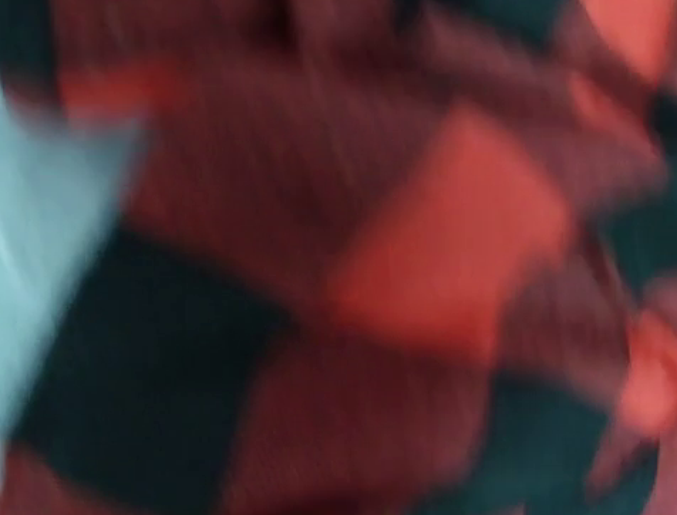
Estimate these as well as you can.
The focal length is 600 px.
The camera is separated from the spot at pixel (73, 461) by 8 centimeters.
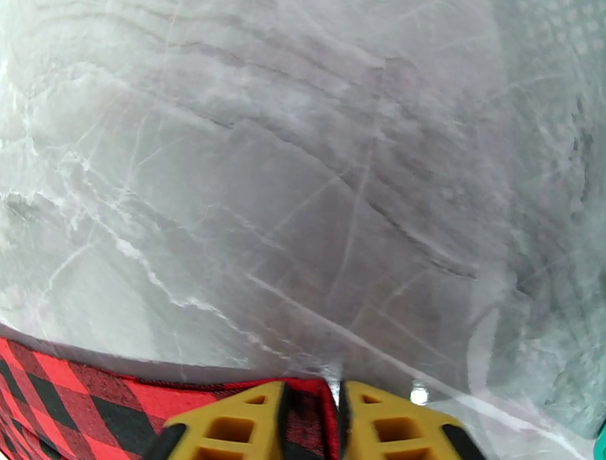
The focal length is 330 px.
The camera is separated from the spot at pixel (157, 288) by 9 centimeters.
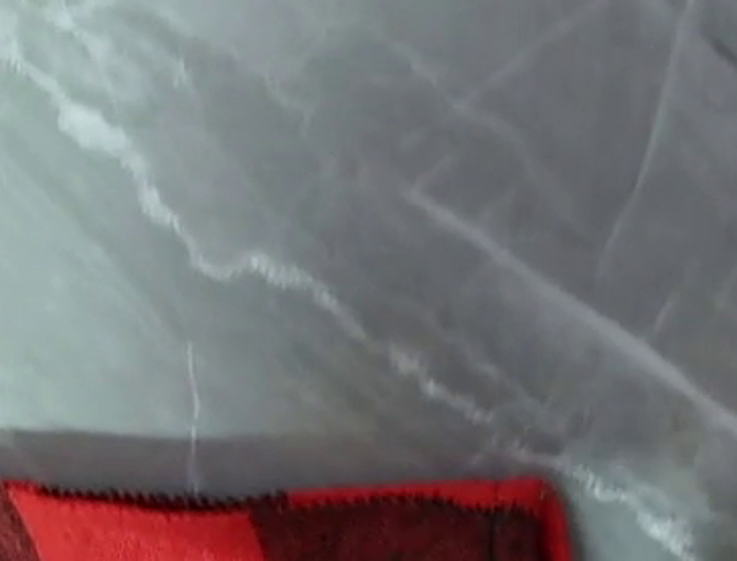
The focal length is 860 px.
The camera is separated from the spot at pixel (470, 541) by 10 centimeters.
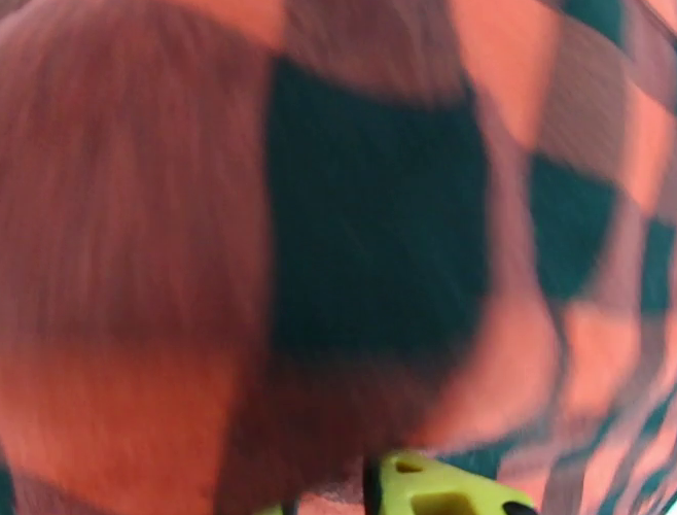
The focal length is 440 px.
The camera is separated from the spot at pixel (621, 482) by 20 centimeters.
